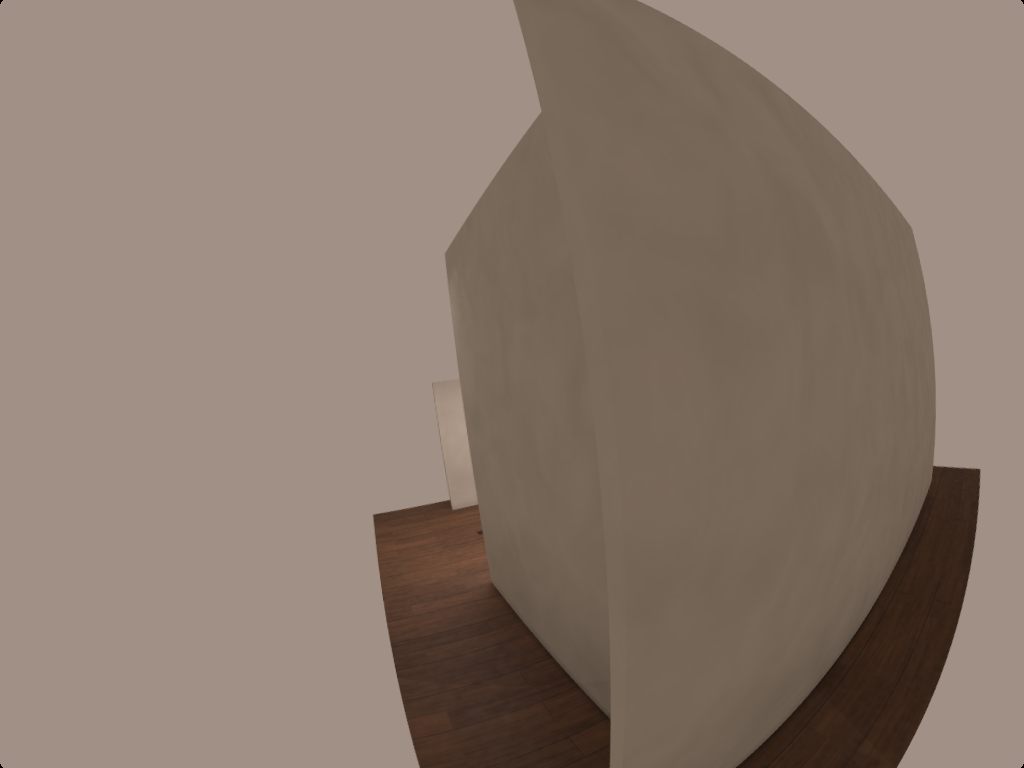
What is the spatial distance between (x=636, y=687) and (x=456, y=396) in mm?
4237

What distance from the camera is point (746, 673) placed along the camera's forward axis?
2.188 ft

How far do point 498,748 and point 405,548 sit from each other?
257.4 centimetres

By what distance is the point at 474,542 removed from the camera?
351.4 cm

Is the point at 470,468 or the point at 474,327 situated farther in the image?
the point at 470,468

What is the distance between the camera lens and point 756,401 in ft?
2.071

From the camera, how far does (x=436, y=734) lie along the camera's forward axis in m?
1.207

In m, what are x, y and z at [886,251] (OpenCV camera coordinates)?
(1.993, -0.705, 1.259)

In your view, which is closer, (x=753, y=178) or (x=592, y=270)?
(x=592, y=270)

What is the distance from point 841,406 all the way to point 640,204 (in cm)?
87.5

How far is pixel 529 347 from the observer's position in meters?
1.542

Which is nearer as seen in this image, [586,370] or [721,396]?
[721,396]

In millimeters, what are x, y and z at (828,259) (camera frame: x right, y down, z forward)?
(950, -374, 835)

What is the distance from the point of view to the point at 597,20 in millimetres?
543

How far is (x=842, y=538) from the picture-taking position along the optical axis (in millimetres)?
866

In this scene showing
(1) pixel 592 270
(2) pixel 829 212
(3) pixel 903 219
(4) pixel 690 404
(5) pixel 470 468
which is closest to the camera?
(1) pixel 592 270

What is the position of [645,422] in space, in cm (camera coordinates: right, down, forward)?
(18.9, 5.5, 52.0)

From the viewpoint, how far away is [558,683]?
1516 millimetres

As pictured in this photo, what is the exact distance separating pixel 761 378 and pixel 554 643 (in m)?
1.756

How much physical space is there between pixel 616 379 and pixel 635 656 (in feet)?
1.559

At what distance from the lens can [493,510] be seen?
7.702 feet

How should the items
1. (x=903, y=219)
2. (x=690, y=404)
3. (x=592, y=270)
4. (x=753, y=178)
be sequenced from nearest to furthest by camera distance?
(x=592, y=270) → (x=690, y=404) → (x=753, y=178) → (x=903, y=219)

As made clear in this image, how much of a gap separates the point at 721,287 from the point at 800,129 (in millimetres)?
1037
